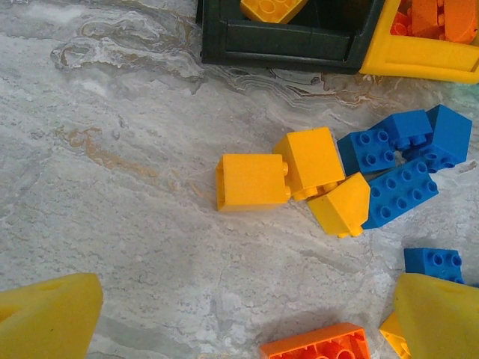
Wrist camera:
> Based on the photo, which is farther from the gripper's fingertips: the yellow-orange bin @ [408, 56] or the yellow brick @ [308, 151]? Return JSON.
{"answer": "yellow-orange bin"}
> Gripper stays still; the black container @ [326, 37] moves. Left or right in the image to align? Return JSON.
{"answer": "left"}
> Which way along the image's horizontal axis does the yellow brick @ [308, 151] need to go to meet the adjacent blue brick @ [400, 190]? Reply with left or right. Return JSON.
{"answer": "right"}
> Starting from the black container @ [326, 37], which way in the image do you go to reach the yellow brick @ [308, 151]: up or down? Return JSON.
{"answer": "down"}
